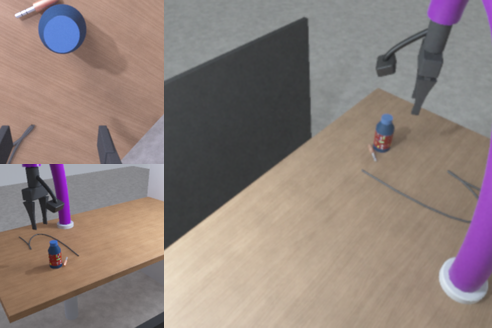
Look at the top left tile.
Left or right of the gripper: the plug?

Left

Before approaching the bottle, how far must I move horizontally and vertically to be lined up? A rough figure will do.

0 cm to the right and 6 cm up

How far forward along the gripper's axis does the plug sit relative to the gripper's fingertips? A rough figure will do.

15 cm

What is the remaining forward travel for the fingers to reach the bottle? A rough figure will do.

5 cm

